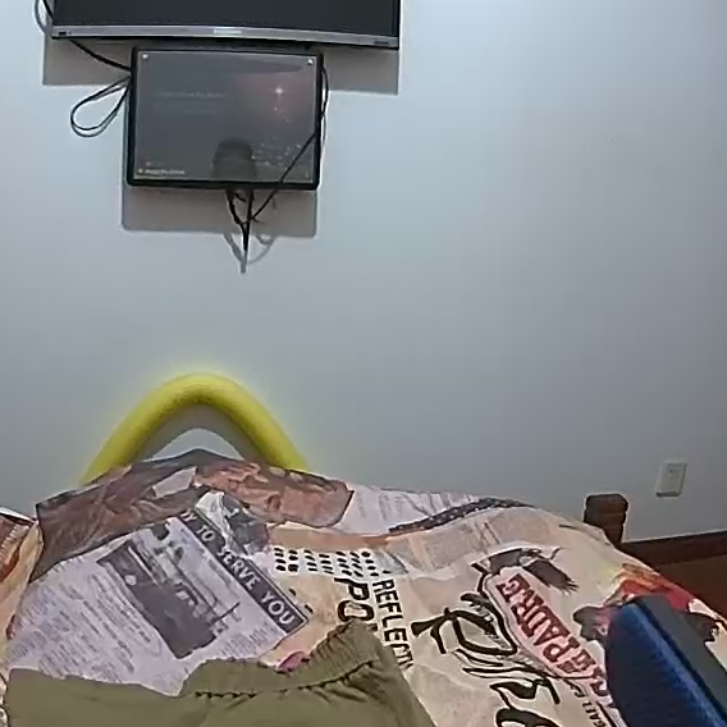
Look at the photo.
(1) If the smaller screen at x=227, y=114 marks the destination, how far should the yellow foam tube at x=192, y=392 travel left/right, up/down and forward/back as the camera sees it? A rough figure will do.
Solution: 3 inches right, then 22 inches up, then 7 inches back
(2) Is the width of the smaller screen too great for fingers that open to 30 inches?
Solution: No
